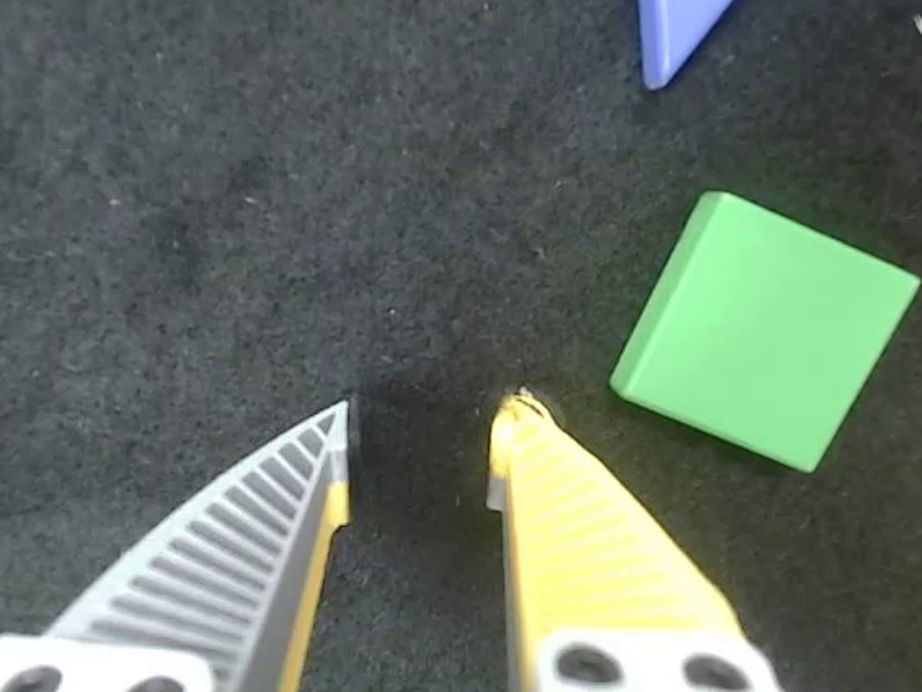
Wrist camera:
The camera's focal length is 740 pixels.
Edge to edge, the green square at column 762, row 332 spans 3.9 centimetres.
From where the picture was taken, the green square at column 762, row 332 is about 12.7 centimetres away.
